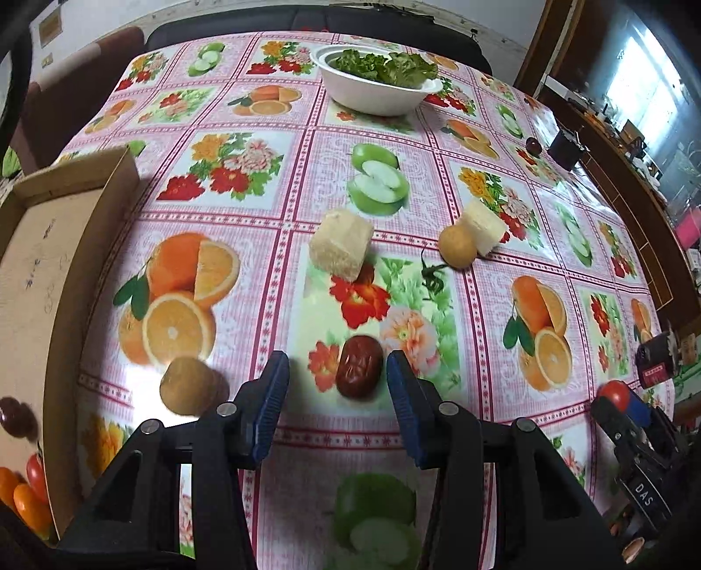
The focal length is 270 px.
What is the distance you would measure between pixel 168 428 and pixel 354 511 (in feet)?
0.298

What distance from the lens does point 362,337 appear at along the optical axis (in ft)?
0.403

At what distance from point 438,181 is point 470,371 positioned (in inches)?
6.22

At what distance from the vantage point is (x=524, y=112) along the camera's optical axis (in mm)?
339

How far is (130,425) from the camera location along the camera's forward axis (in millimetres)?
96

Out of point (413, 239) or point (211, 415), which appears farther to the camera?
point (413, 239)

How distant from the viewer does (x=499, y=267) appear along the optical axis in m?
0.175

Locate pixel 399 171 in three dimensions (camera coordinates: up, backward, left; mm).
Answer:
(96, -206, -52)

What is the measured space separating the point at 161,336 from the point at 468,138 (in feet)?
1.169

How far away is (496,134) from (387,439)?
40.6cm

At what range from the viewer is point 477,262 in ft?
0.571

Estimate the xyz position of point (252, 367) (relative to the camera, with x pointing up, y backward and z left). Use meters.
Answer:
(-0.039, -0.124, 0.041)

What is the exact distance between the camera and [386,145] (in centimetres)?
22.2

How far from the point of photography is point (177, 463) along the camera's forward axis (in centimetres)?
6.2

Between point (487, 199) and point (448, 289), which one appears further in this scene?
point (487, 199)

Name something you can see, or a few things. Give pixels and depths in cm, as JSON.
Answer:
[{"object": "wrinkled dark red date", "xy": [359, 373], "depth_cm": 11.4}]

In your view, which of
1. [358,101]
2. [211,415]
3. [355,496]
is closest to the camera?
[211,415]

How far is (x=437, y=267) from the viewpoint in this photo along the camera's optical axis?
16.3 centimetres
